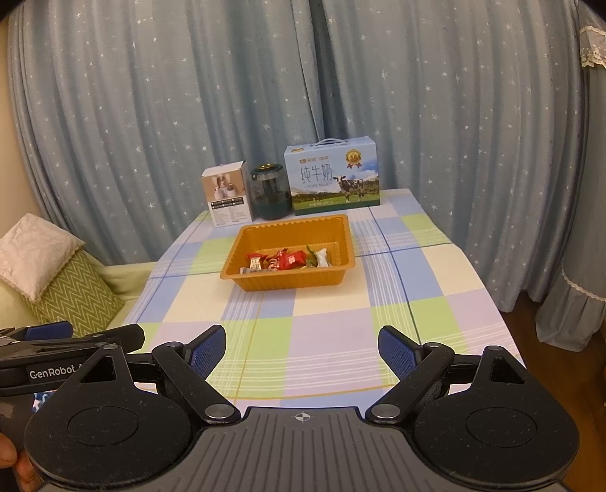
**Question:** distance camera the tray near (264, 284)
Roughly is fine.
**Answer:** about 23 in

**Question:** What's the range from the camera to pixel (146, 316)? Roughly is fine.
**Answer:** about 23 in

**Question:** Find the real distance, not the image one, between the tray near (264, 284) and the snacks near (287, 259). Roughly is fine.
**Answer:** about 3 in

**Question:** Could you tell me how far apart pixel (87, 424) and pixel (167, 144) really are? Roughly is fine.
**Answer:** about 46 in

